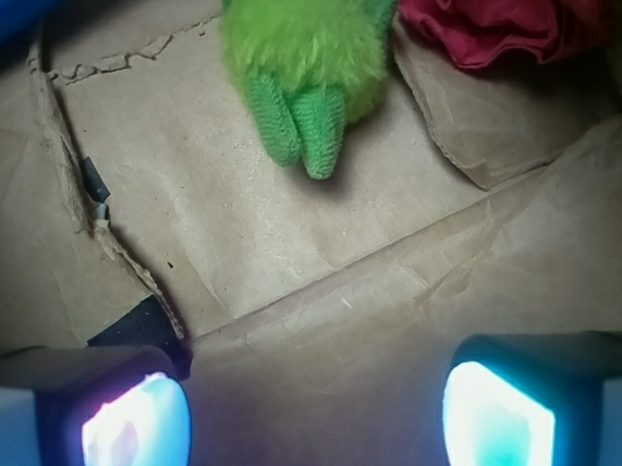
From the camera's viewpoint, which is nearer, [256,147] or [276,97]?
[276,97]

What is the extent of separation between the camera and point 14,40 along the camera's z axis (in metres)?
0.110

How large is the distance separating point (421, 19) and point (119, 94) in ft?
0.307

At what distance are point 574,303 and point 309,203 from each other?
85 mm

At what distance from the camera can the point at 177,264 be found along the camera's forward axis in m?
0.106

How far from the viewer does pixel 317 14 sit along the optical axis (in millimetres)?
84

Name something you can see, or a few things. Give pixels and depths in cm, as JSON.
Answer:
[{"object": "plush toy", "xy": [302, 62], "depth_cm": 8.5}]

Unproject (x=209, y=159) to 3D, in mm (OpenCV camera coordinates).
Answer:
(-31, -22, 109)

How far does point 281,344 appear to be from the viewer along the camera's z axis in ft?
0.338

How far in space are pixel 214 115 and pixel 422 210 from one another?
2.74 inches

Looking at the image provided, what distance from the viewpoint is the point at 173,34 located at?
11.4 cm

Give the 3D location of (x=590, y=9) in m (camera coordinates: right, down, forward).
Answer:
(0.066, -0.053, 0.078)

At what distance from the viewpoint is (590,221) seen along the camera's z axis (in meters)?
0.105

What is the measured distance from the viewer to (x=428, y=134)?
0.109m

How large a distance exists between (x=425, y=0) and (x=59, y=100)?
116mm

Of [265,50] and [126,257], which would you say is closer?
[265,50]

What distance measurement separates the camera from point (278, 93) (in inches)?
3.46
